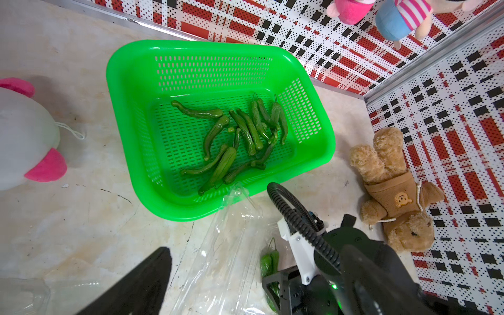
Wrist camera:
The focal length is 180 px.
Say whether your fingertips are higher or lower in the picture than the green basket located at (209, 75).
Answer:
Lower
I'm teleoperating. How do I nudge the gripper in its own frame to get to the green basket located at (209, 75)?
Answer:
0.094m left, 0.061m up, 0.336m forward
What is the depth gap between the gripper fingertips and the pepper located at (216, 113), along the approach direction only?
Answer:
0.310m
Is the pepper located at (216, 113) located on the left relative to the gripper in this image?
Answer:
Yes
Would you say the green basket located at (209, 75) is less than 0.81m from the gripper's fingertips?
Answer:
Yes
